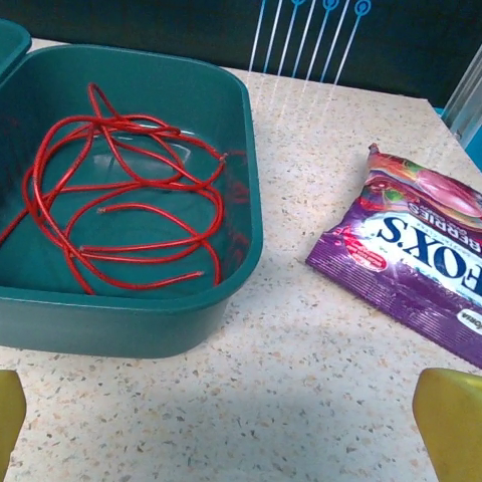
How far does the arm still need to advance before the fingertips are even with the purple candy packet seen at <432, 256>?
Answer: Looking down the gripper's axis, the fingertips are behind the purple candy packet seen at <432, 256> by 5.7 in.
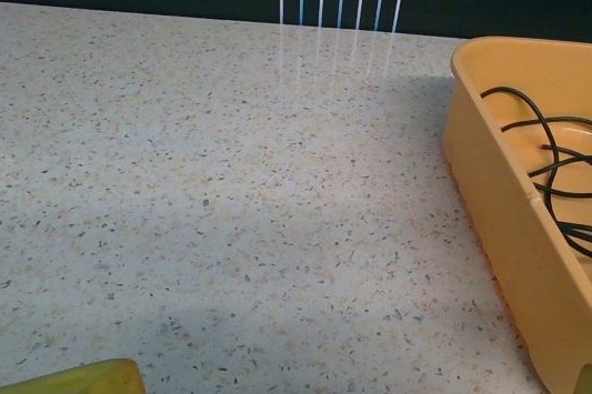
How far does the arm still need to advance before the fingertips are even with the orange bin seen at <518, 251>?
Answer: Looking down the gripper's axis, the fingertips are behind the orange bin seen at <518, 251> by 3.8 in.
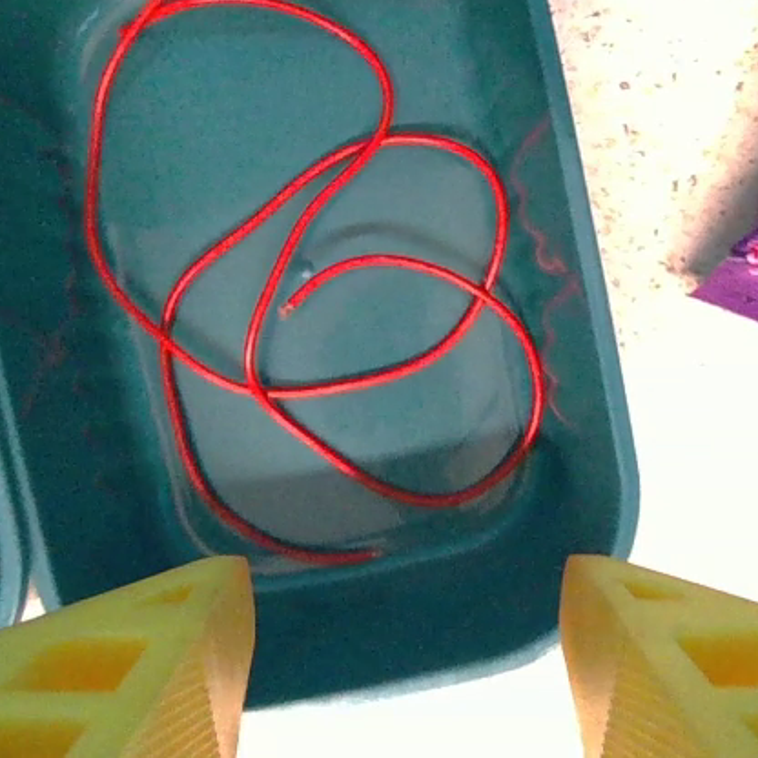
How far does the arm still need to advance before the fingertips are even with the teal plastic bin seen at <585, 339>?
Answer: Looking down the gripper's axis, the fingertips are behind the teal plastic bin seen at <585, 339> by 4.2 in.
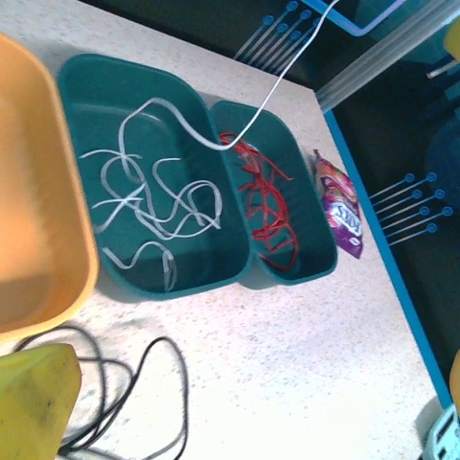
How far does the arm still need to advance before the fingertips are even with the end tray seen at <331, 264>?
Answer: Looking down the gripper's axis, the fingertips are behind the end tray seen at <331, 264> by 13.8 in.
